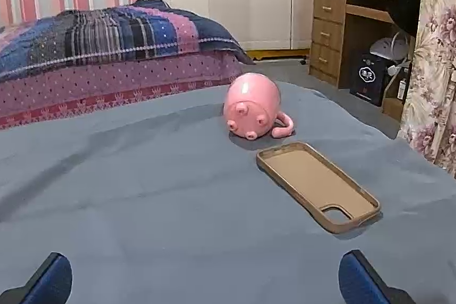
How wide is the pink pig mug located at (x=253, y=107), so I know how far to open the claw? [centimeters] That'd be about 8.4cm.
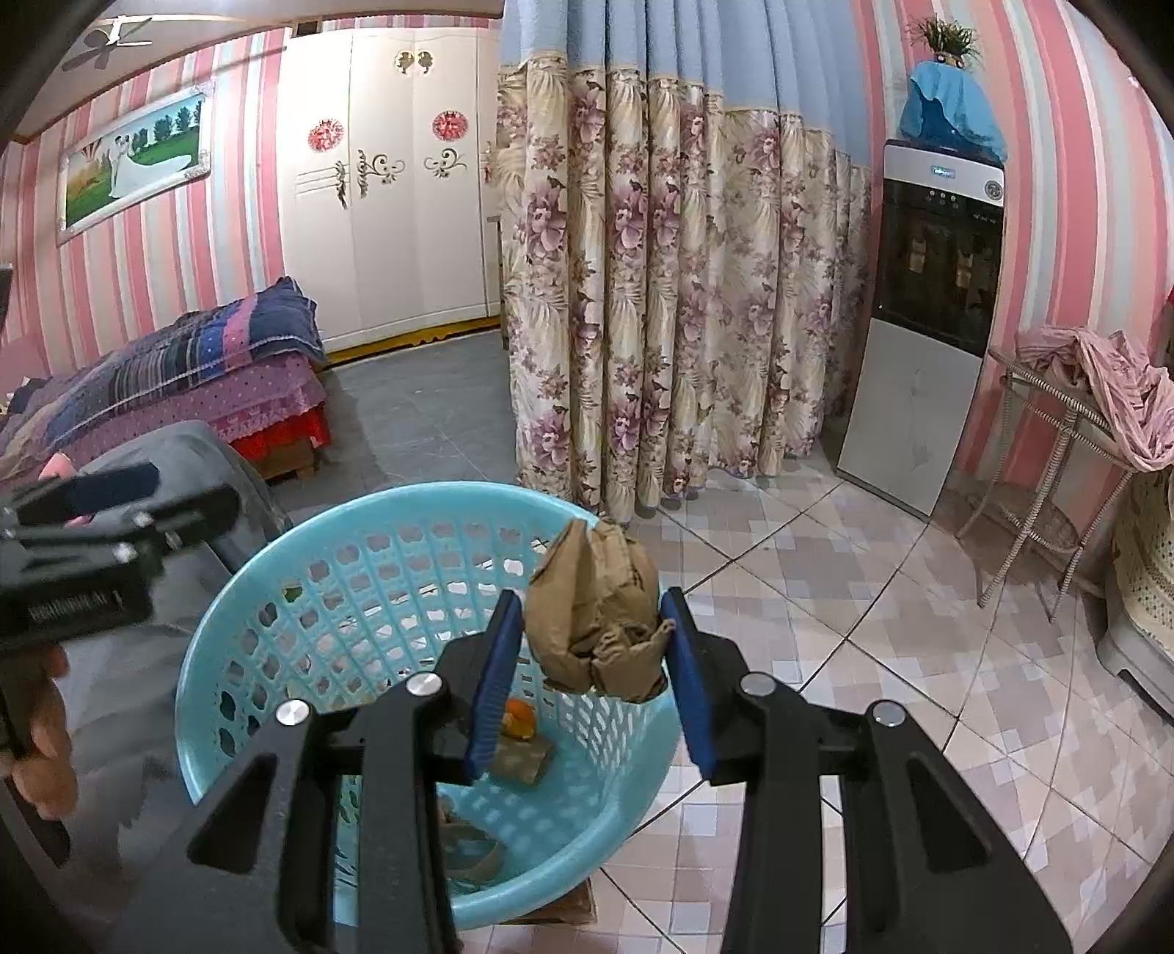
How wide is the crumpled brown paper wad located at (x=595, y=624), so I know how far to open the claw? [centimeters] That'd be about 3.2cm.
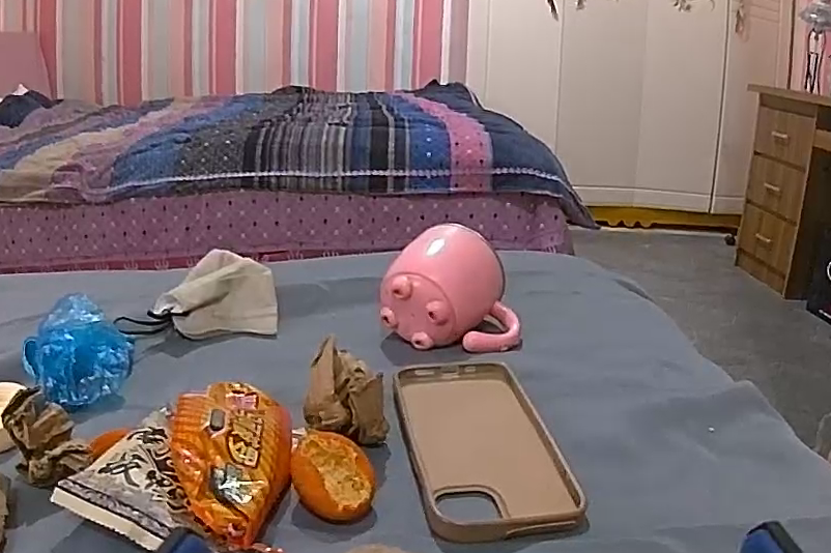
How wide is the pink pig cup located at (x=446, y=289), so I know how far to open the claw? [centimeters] That'd be about 8.9cm.
